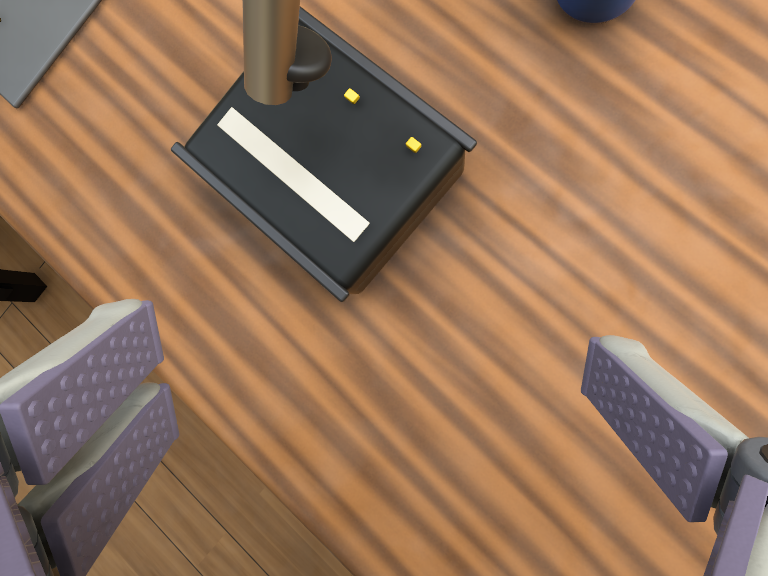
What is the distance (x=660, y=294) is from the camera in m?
0.290

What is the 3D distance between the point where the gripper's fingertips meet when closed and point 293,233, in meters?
0.168

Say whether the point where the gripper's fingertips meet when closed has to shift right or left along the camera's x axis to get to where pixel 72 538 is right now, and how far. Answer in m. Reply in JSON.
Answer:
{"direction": "left", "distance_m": 0.061}

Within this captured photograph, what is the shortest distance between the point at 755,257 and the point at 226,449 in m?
1.178

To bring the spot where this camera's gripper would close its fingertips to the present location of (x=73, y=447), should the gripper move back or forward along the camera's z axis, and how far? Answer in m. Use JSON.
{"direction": "back", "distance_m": 0.040}

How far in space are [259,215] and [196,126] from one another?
0.406 ft

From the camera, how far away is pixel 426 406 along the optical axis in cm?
30.9

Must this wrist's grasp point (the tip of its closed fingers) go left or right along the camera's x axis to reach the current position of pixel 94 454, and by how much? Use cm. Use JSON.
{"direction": "left", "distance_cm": 6.4}

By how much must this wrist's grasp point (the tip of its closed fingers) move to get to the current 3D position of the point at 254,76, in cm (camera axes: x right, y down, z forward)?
(-5.4, -11.5, 6.5)

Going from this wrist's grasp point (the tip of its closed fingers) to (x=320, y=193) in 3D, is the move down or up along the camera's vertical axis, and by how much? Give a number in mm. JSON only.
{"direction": "up", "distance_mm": 81}

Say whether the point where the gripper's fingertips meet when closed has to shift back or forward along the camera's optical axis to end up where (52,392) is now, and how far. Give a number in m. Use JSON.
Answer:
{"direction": "back", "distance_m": 0.046}

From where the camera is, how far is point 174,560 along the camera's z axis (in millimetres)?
1170

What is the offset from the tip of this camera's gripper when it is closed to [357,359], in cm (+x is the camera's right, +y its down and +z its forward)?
(-1.7, 2.8, 18.7)

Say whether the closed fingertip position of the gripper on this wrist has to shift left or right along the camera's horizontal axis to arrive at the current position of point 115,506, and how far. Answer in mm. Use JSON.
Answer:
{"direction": "left", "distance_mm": 60}

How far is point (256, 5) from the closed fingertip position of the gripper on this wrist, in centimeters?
14.3

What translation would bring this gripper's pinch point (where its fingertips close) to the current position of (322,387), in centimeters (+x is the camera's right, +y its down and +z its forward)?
(-4.2, 4.8, 19.0)

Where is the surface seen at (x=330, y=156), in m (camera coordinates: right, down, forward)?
(-0.033, -0.081, 0.278)

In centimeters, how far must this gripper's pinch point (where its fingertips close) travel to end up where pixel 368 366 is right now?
18.9

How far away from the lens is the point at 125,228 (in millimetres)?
354

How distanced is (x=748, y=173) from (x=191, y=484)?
1.295 metres
